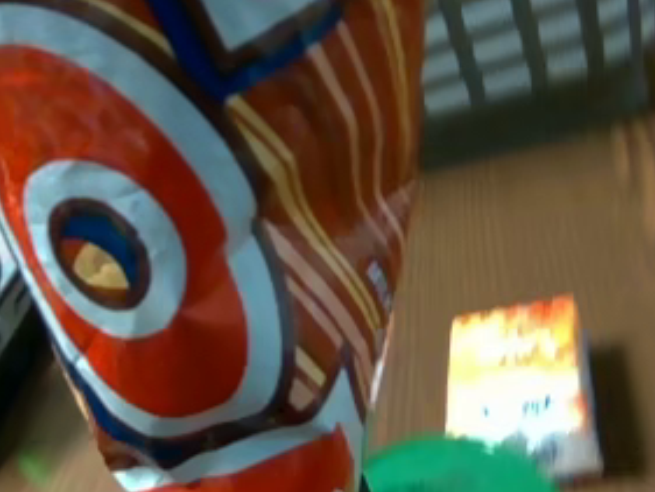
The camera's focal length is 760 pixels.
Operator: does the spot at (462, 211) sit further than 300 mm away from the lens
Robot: Yes
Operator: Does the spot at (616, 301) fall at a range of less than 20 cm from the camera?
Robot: No
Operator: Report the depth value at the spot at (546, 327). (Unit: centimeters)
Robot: Approximately 31.9 cm.
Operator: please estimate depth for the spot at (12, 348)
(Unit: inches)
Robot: I'd say 19.3 in.
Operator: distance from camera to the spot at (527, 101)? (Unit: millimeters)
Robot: It's about 478 mm away.
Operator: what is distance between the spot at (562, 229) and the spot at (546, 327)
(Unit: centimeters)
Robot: They're about 11.6 cm apart.
